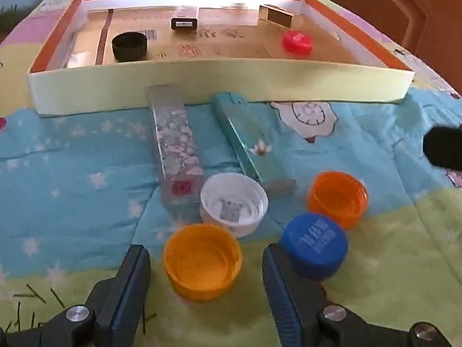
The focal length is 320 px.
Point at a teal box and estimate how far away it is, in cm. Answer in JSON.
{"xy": [253, 141], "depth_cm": 17.1}
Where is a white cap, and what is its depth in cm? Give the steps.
Position in the image: (233, 203)
Opposite edges: (202, 186), (263, 218)
Span in pixels = √((263 − 202)² + (218 − 186)²) = 69 px
Physical span ≈ 3.0 cm
Depth = focal length × physical span ÷ span in pixels = 320 × 3.0 ÷ 69 = 13.9 cm
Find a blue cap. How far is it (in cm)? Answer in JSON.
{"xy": [316, 245], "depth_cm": 12.3}
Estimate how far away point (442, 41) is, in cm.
50.6
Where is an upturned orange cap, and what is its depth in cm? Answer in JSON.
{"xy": [202, 268], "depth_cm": 11.9}
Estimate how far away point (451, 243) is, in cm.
13.7
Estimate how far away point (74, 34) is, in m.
0.276
